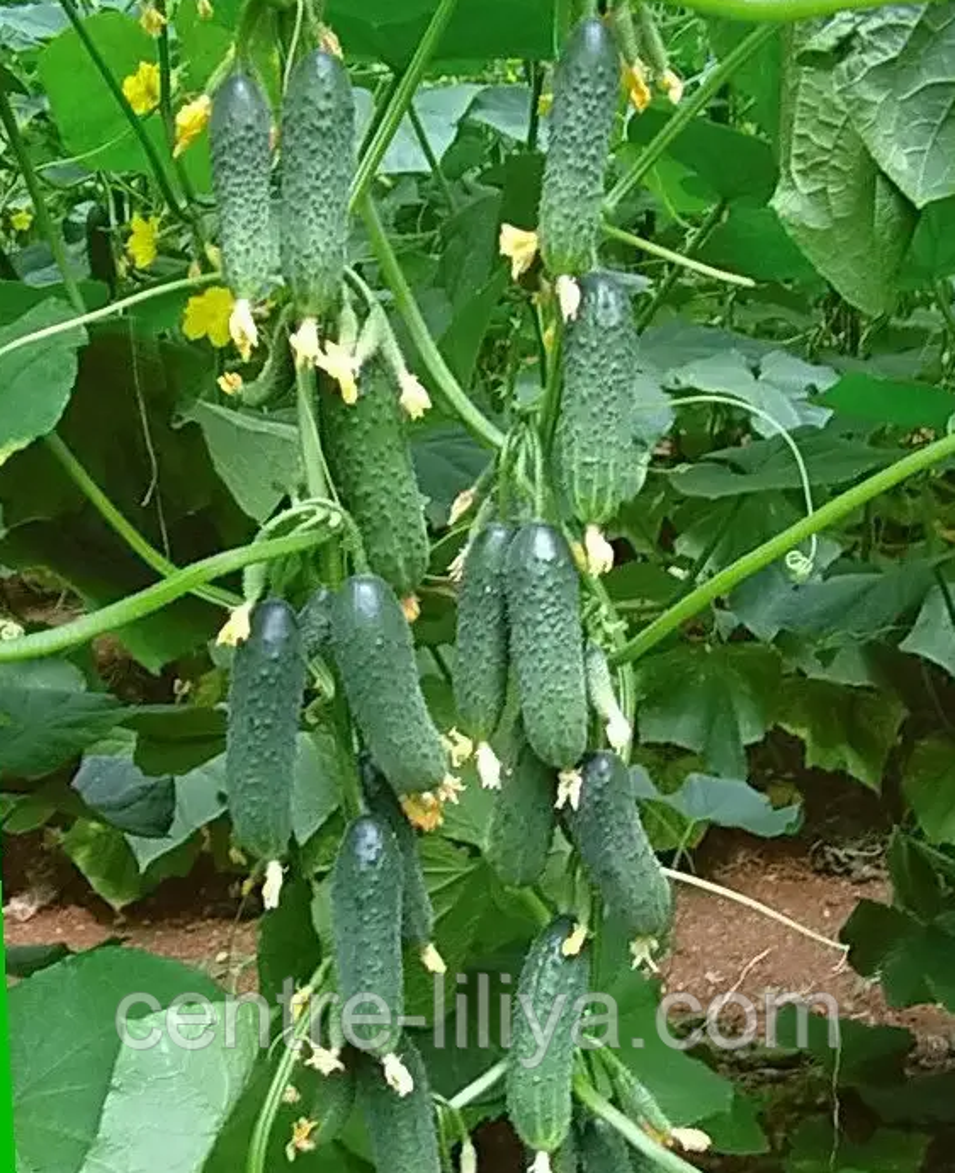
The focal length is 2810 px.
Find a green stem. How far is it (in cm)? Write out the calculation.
Location: (423, 334)
Opposite edges: (362, 201), (486, 446)
Span in pixels = √((486 - 362)² + (446 - 201)²) = 275 px
Actual span ≈ 11.7 cm
Distance from the camera = focal length · actual span / span in pixels = 2810 · 11.7 / 275 = 119.6 cm
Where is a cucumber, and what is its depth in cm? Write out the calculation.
Location: (315, 179)
Opposite edges: (311, 315), (322, 50)
Span in pixels = √((322 - 311)² + (315 - 50)²) = 265 px
Actual span ≈ 9.7 cm
Distance from the camera = focal length · actual span / span in pixels = 2810 · 9.7 / 265 = 102.9 cm
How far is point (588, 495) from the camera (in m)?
1.064
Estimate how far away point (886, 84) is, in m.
1.239
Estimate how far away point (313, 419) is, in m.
1.092
